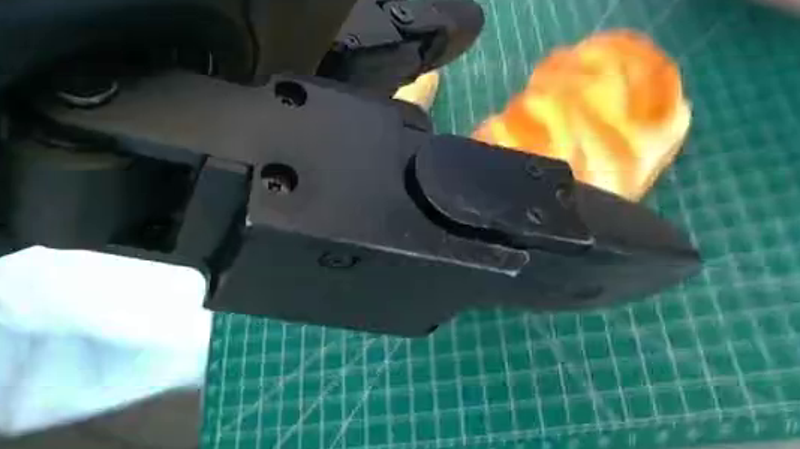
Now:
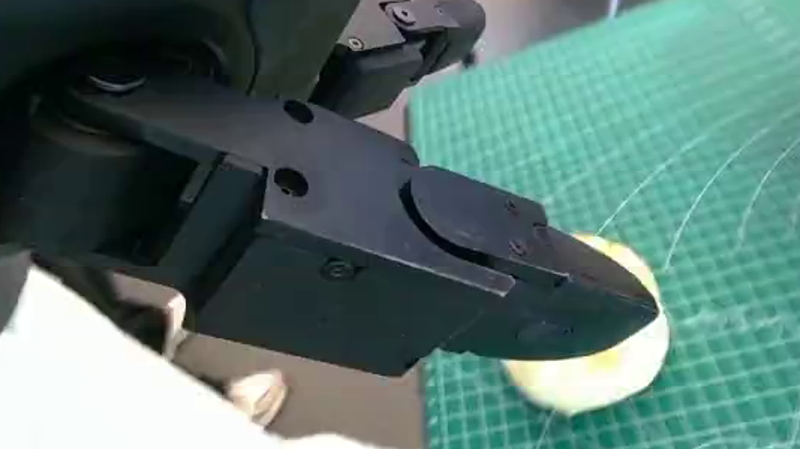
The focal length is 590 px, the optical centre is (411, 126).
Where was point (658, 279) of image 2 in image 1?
hidden
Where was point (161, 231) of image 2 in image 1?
on the gripper
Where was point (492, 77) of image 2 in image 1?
out of view
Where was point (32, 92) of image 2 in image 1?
on the gripper
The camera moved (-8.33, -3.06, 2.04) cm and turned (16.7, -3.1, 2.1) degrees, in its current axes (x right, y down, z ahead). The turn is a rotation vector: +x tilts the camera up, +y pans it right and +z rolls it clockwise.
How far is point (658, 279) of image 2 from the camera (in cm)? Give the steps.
In image 1: hidden, so can't triangulate
Estimated depth ≈ 29.3 cm
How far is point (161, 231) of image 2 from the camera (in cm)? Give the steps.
In image 1: it moves with the camera, so can't triangulate
Estimated depth ≈ 6.5 cm
